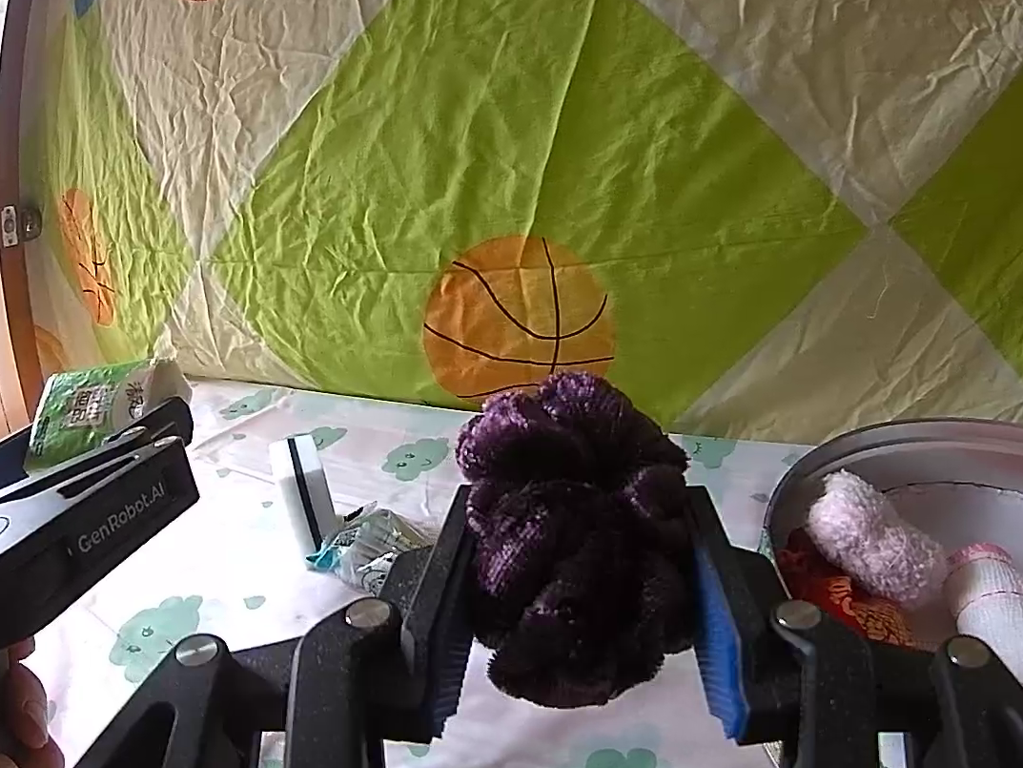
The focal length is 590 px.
how wide would u say the purple scrunchie is
Measure in m. Digits only.
0.037
Depth estimate for the small packet located at (x=361, y=552), please. Measure in m. Digits only.
0.249
Estimate the distance from the camera to the purple scrunchie. Measure in m. Digits only.
0.099
